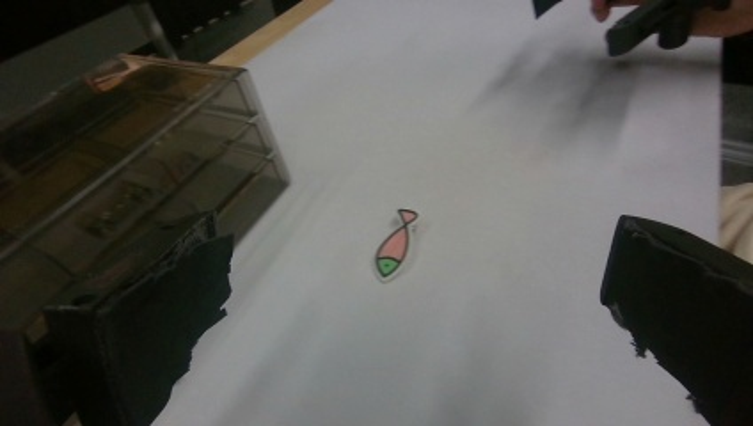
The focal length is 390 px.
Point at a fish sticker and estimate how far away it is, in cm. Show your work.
Position in the image: (391, 256)
Edge pixels: (380, 278), (413, 211)
Size in pixels = √((413 - 380)² + (278 - 211)²) = 75 px
Physical size ≈ 5.4 cm
Depth = focal length · physical size / size in pixels = 390 · 5.4 / 75 = 28.1 cm
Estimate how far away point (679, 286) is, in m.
0.067
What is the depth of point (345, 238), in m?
0.281
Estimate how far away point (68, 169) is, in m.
0.285
